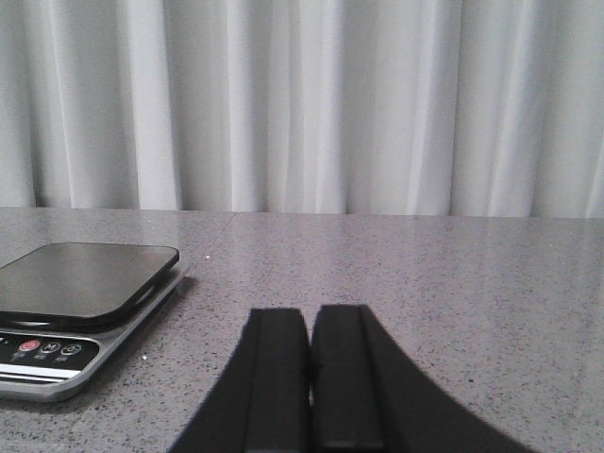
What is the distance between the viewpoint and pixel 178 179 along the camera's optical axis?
74.3 cm

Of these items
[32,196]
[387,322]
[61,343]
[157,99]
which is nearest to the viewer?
[61,343]

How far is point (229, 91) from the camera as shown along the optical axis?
0.693 meters

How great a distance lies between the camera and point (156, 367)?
325 millimetres

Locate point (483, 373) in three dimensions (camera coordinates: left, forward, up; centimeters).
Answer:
(-12.8, 32.5, -11.0)

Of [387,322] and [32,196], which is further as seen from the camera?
[32,196]

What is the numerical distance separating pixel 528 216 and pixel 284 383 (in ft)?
2.426

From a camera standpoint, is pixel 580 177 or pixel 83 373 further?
pixel 580 177

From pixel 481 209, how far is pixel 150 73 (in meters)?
0.546

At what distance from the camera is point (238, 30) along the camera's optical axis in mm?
667

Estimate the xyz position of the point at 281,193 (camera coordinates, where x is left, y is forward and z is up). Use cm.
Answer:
(2.9, 75.7, 3.5)

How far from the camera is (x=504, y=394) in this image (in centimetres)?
30.4

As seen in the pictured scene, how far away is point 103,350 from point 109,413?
4.3cm

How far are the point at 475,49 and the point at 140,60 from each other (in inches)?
19.24

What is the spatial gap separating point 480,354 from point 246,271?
24.6 centimetres

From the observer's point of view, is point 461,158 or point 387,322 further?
point 461,158

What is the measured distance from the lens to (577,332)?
1.255 feet

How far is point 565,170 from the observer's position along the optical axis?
705mm

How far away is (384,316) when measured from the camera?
404 millimetres

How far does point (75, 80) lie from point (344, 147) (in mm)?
418

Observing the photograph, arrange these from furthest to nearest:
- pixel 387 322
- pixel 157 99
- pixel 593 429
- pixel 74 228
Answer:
pixel 157 99
pixel 74 228
pixel 387 322
pixel 593 429

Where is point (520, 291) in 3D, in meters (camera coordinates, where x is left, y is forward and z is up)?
(-0.217, 0.460, -0.074)

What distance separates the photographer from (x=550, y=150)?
0.701 m
